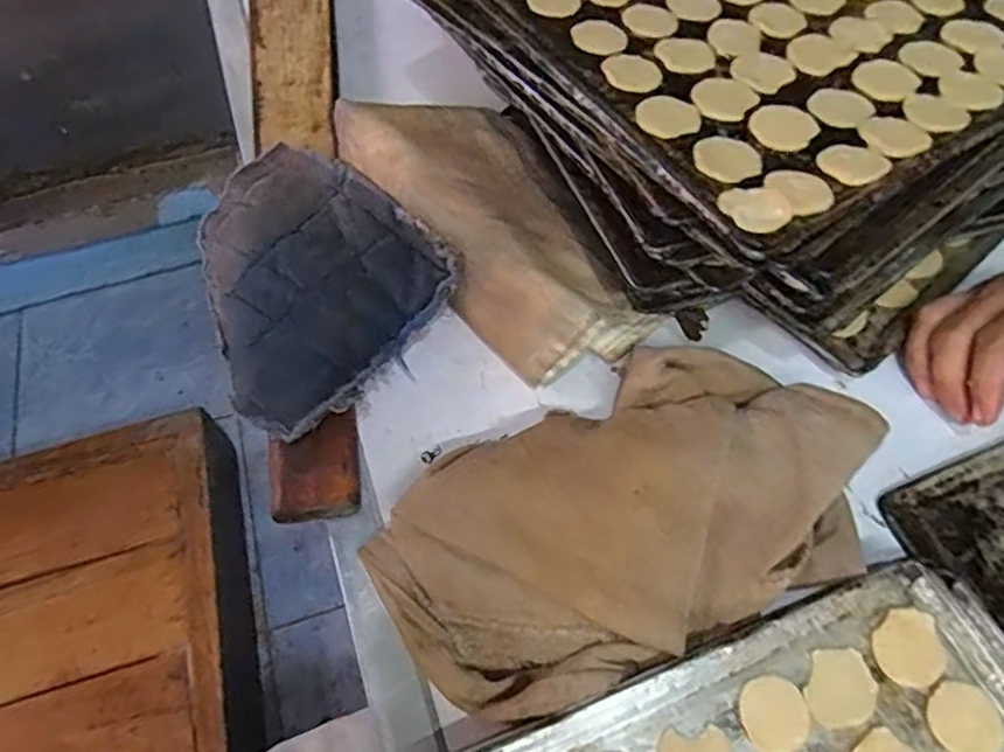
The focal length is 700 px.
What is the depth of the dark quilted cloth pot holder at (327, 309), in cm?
44.9
